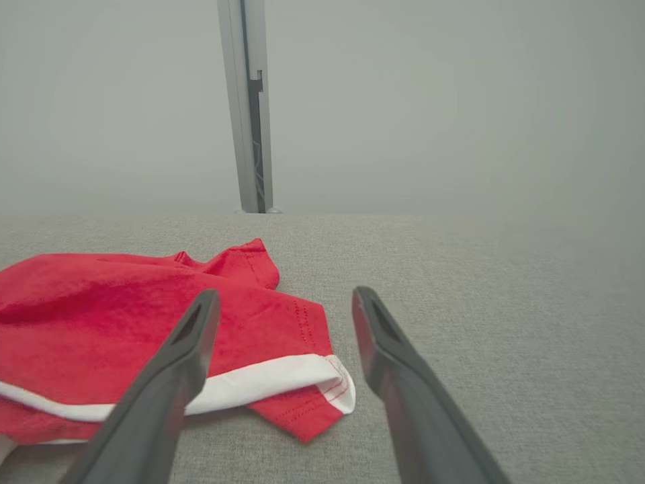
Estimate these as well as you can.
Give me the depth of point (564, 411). Somewhere near 184 mm.
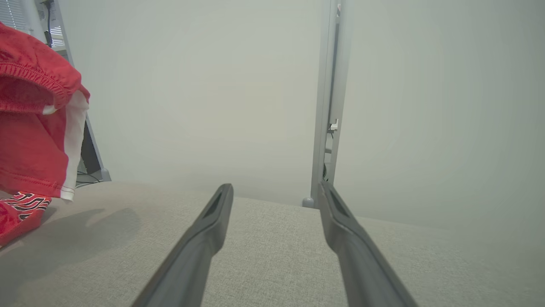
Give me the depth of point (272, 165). Somewhere near 693 mm.
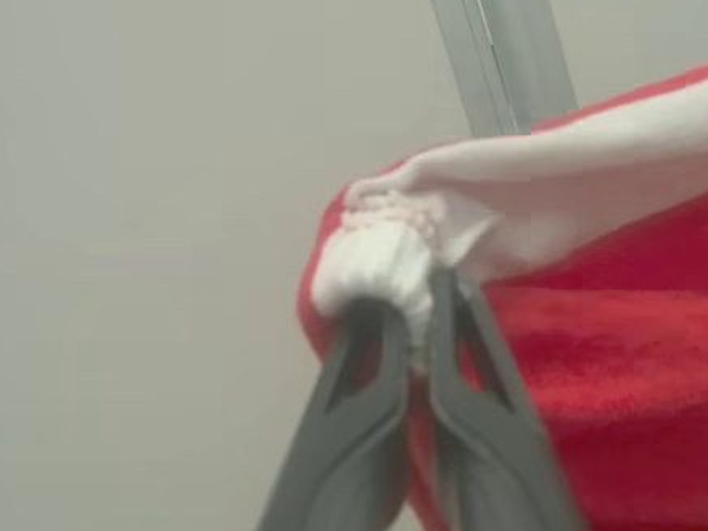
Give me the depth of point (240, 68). Somewhere near 415 mm.
